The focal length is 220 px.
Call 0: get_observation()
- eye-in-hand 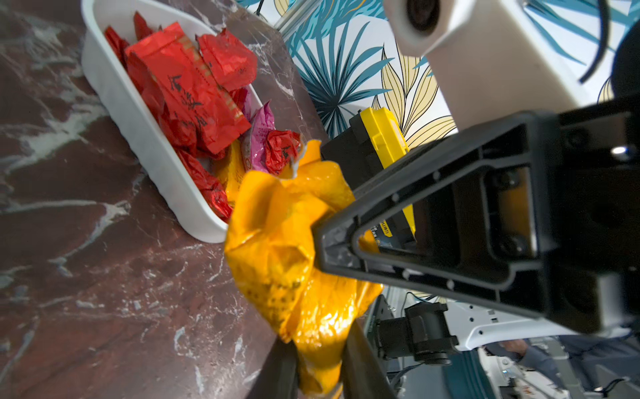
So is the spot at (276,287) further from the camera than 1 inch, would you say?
yes
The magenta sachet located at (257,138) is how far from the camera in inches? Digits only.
10.6
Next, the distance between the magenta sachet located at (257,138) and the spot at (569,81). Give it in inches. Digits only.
10.0
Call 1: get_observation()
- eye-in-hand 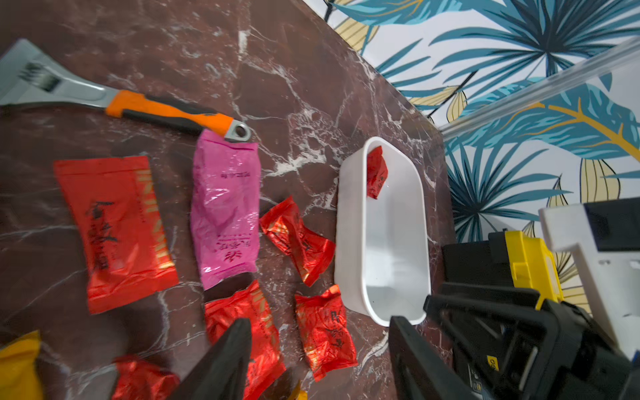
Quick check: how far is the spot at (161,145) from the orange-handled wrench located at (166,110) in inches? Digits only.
1.2
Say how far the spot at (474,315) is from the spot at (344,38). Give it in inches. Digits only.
20.8
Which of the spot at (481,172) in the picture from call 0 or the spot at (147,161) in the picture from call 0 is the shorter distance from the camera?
spot at (481,172) in the picture from call 0
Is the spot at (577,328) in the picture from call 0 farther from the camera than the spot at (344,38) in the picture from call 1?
no
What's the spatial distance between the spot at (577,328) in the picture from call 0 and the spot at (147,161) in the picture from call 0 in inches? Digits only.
11.3
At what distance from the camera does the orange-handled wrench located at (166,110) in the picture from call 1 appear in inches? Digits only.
8.2
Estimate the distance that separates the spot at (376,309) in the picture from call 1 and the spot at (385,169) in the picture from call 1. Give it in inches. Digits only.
8.0
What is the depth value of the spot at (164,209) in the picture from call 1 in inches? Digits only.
8.1
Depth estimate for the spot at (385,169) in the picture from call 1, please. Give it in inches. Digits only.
14.1
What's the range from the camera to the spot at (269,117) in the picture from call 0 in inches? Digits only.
10.9
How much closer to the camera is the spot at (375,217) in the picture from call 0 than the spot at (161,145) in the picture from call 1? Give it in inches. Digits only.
5.3
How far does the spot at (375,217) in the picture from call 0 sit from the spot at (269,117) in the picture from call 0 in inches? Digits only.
9.4
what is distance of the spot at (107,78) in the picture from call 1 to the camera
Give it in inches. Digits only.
7.7
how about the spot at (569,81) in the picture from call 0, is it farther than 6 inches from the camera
no
